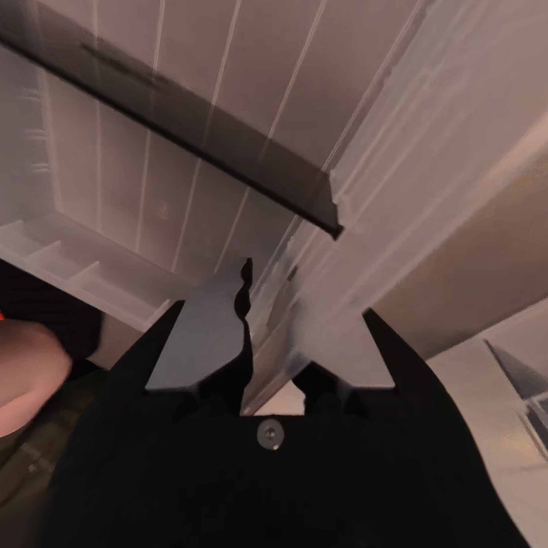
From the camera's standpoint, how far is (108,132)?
145 mm

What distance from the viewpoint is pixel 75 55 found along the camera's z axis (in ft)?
0.27

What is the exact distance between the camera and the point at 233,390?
75 mm

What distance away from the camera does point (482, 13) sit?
0.232 ft

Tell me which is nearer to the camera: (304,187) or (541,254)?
(304,187)

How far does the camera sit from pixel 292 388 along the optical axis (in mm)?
246

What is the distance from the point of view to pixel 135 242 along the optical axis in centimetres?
18.8

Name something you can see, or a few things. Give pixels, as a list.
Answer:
- bin wall (296, 311)

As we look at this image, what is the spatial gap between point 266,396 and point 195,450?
0.04 meters

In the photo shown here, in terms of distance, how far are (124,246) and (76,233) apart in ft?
0.12

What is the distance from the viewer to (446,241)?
0.13m

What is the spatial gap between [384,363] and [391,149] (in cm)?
7.1

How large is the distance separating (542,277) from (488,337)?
0.164 ft

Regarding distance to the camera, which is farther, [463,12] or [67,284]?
[67,284]

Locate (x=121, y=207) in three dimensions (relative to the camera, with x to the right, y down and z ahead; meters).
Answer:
(-0.114, -0.050, 0.172)

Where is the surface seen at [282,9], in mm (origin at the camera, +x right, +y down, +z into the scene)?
(4, -113, 98)

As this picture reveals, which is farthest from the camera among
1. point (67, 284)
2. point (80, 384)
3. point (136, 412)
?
point (80, 384)

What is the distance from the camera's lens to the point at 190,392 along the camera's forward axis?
6.3 centimetres
